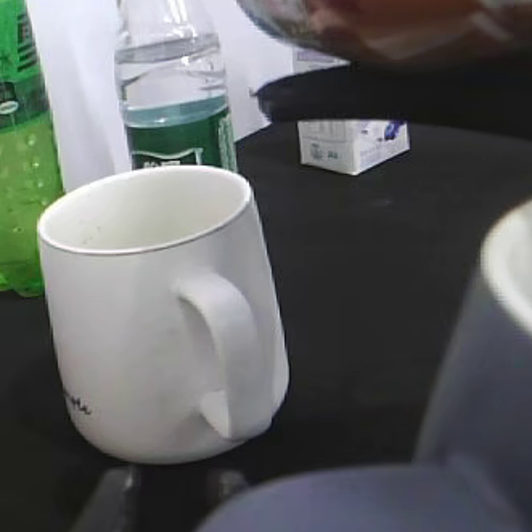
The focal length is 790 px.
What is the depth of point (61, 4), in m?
0.501
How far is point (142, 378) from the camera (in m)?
0.273
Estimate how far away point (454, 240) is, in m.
0.412
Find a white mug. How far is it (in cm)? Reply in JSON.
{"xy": [155, 335], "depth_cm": 26.6}
